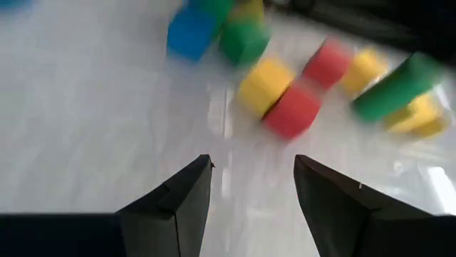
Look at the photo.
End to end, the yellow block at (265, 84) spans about 4.5 cm.
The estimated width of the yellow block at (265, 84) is 3.0 cm.
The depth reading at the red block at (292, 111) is 17.1 cm.
